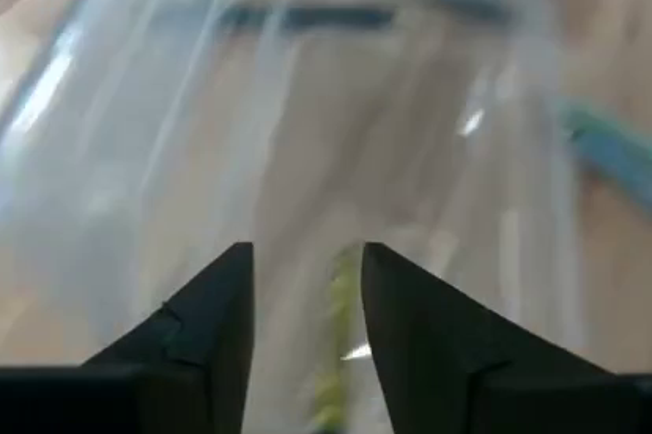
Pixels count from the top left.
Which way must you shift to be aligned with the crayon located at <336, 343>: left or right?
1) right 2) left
1
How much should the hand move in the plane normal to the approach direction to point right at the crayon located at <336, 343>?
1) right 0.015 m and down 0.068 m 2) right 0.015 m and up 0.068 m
1
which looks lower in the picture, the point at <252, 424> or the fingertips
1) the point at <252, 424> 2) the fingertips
1
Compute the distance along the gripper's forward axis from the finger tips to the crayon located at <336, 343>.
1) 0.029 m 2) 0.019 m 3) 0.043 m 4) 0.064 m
4
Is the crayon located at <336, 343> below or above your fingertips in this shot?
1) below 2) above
1
